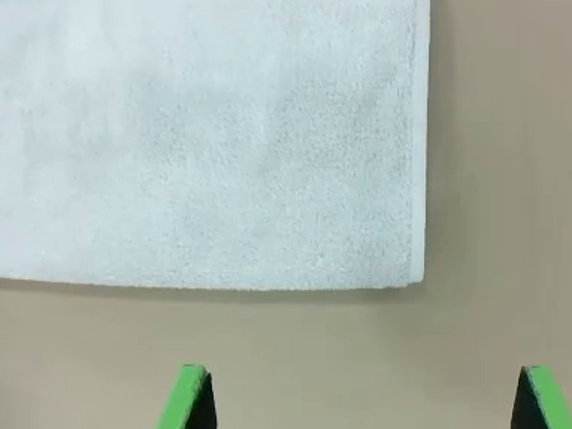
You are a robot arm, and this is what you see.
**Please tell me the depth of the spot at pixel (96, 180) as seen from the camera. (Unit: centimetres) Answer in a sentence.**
Looking through the camera, the spot at pixel (96, 180) is about 28.8 centimetres away.

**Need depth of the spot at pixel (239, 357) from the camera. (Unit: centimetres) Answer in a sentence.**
The spot at pixel (239, 357) is at a depth of 29.6 centimetres.

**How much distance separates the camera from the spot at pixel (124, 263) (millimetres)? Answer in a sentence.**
The camera is separated from the spot at pixel (124, 263) by 290 millimetres.

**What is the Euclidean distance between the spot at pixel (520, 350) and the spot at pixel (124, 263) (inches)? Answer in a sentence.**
distance from the spot at pixel (520, 350) to the spot at pixel (124, 263) is roughly 8.9 inches

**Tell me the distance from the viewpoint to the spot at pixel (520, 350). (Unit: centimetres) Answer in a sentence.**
Looking through the camera, the spot at pixel (520, 350) is about 27.8 centimetres away.

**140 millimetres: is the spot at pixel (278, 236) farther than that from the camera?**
Yes

